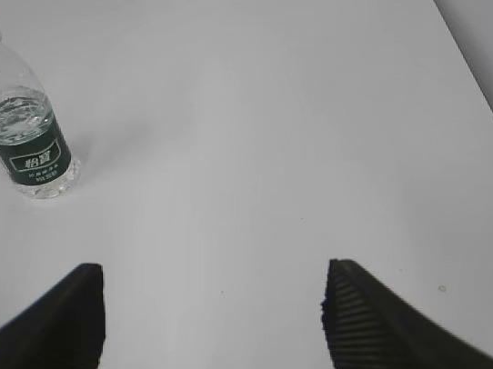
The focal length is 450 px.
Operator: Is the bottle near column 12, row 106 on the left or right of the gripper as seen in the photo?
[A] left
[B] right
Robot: [A]
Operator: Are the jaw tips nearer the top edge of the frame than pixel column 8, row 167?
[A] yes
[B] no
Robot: [B]
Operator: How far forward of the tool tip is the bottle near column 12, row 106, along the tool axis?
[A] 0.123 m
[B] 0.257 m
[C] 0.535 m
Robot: [B]
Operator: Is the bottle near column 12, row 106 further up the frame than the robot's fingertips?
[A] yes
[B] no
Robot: [A]
